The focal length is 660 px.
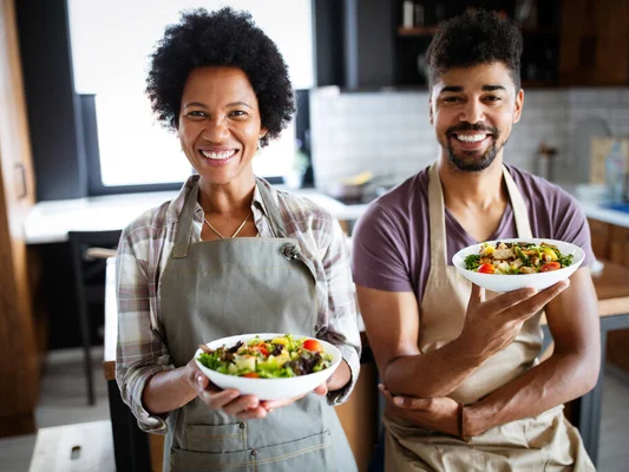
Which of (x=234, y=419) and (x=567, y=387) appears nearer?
(x=234, y=419)

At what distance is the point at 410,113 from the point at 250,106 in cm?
341

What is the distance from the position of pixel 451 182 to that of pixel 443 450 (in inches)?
27.0

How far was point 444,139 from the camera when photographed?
1.75m

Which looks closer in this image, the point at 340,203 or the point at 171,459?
the point at 171,459

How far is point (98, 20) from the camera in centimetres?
397

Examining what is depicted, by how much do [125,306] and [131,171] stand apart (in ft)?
10.8

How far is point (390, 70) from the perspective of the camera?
424 centimetres

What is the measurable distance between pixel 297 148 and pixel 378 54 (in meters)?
0.85

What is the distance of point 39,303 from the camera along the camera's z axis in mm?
3963

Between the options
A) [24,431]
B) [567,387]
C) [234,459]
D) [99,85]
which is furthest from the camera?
[99,85]

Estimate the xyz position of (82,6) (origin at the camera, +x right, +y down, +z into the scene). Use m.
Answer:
(-1.40, -1.38, 3.96)

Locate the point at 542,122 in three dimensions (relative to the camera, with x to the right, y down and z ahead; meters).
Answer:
(1.66, -0.83, 4.85)

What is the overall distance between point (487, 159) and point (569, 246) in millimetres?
347

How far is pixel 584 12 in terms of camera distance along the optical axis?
4.15 m

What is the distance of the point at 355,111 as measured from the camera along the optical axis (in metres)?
4.49

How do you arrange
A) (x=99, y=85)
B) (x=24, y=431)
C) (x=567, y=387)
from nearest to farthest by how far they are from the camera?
(x=567, y=387) < (x=24, y=431) < (x=99, y=85)

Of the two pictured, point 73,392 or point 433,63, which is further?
point 73,392

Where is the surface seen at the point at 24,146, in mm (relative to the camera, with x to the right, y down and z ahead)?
(-1689, -518, 3819)

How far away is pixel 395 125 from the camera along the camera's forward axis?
180 inches

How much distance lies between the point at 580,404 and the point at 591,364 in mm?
388

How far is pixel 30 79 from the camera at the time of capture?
3971mm

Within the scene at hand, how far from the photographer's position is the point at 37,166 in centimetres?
409
